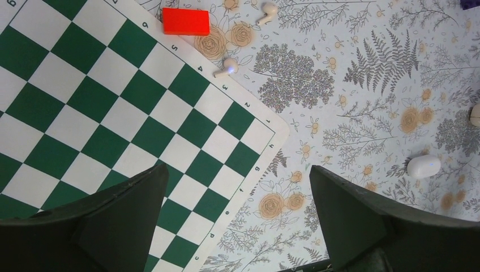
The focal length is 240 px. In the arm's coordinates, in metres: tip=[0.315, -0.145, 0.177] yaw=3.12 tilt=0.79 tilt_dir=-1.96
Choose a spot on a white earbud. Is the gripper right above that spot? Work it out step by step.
White earbud: at (230, 65)
Going straight down, the gripper lands at: (193, 135)
Offset right in the image ≈ 0.043 m
Offset up in the image ≈ 0.085 m
Image right, in the arm's axes = (cos(yaw), sin(yaw)) = (cos(3.12), sin(3.12)) = (-1.000, 0.022)
Image up, in the arm's axes = (-sin(yaw), cos(yaw)) = (-0.022, -1.000)
Move = offset right × image right + offset up × image up = 0.043 × (-1.000, 0.022) + 0.085 × (-0.022, -1.000) = (-0.045, -0.084) m
New position = tip + move = (0.315, -0.145) + (-0.045, -0.084) = (0.270, -0.229) m
Length of the move = √((-0.045)² + (-0.084)²) = 0.095 m
Lined up (within 0.02 m)? 0.095 ≥ 0.02, so no
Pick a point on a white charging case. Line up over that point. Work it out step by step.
White charging case: at (424, 165)
Going straight down, the gripper lands at: (193, 135)
Offset right in the image ≈ 0.397 m
Offset up in the image ≈ -0.066 m
Image right, in the arm's axes = (cos(yaw), sin(yaw)) = (cos(3.12), sin(3.12)) = (-1.000, 0.022)
Image up, in the arm's axes = (-sin(yaw), cos(yaw)) = (-0.022, -1.000)
Move = offset right × image right + offset up × image up = 0.397 × (-1.000, 0.022) + (-0.066) × (-0.022, -1.000) = (-0.396, 0.075) m
New position = tip + move = (0.315, -0.145) + (-0.396, 0.075) = (-0.081, -0.070) m
Length of the move = √((-0.396)² + 0.075²) = 0.403 m
Lined up before the move (within 0.02 m)? 0.403 ≥ 0.02, so no
